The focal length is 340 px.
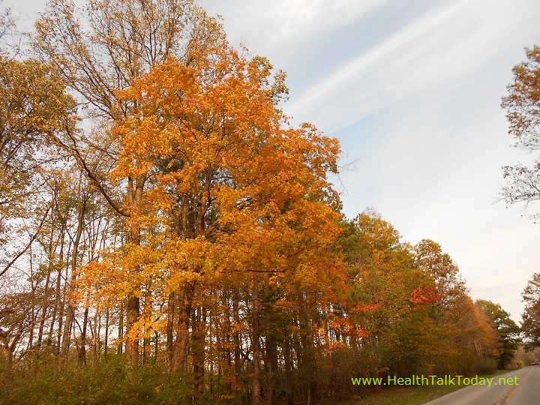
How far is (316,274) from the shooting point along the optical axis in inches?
521

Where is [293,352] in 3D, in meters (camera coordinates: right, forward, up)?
(1.41, 20.42, -8.93)

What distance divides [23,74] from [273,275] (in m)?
12.5

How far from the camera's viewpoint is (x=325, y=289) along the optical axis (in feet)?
47.8

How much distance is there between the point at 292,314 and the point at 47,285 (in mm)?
13509

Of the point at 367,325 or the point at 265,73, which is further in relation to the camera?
the point at 367,325

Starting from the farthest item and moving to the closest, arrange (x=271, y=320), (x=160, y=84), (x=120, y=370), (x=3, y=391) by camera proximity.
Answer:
(x=271, y=320)
(x=160, y=84)
(x=120, y=370)
(x=3, y=391)

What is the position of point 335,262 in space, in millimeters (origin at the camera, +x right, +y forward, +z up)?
(3307, 17234, -3005)

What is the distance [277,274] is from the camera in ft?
41.8

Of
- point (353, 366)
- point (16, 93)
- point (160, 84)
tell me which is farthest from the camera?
point (353, 366)

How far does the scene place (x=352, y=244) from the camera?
25.2 m

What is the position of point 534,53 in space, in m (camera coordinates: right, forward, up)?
(9.76, 12.62, 5.50)

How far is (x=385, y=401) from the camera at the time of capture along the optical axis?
64.2 feet

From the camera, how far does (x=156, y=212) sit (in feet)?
40.3

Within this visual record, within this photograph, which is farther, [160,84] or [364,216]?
[364,216]

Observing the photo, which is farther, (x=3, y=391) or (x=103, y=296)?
(x=103, y=296)

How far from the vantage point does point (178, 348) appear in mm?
9977

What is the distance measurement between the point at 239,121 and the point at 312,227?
4712 mm

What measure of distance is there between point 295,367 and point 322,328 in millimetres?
4806

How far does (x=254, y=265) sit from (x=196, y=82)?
21.0ft

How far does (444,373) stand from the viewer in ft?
148

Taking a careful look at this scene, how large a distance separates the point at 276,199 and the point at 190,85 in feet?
15.2

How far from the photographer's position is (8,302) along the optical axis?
11.3 meters
